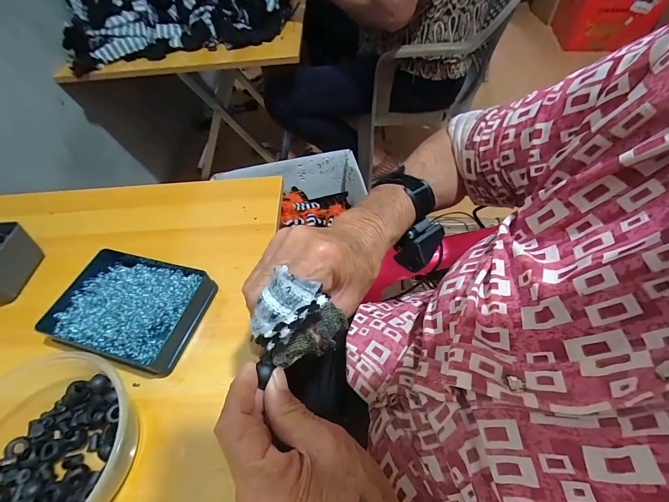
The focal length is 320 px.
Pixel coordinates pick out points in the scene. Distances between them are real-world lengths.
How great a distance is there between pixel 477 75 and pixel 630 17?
131.3 cm

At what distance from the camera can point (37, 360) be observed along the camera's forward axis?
33.0cm

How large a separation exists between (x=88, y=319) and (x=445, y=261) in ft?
1.311

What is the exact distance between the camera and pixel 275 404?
19.4 centimetres

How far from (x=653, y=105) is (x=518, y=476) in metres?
0.206

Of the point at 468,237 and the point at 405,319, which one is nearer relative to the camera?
the point at 405,319

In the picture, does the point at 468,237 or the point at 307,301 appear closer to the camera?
the point at 307,301

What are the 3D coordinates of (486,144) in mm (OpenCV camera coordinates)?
(147, -103, 306)

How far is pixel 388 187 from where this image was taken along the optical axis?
307mm

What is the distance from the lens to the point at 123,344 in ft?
1.054

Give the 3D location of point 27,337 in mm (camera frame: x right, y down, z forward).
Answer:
(-337, 95, 346)

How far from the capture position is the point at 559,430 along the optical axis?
0.164 meters

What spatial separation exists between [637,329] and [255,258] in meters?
0.342

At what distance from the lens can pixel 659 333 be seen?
0.488 ft

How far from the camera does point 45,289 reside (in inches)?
15.13

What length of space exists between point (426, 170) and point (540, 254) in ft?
0.467

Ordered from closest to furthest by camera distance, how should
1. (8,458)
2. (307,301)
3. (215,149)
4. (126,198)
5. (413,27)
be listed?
(307,301)
(8,458)
(126,198)
(413,27)
(215,149)

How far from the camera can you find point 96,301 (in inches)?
13.54

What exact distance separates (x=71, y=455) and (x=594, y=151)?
46.0 cm

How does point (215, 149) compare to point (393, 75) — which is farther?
point (215, 149)

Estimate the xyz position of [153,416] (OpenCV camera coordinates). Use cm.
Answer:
(-16.6, 15.1, 28.9)

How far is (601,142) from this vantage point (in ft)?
0.625

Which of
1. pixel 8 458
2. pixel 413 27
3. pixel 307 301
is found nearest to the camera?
pixel 307 301
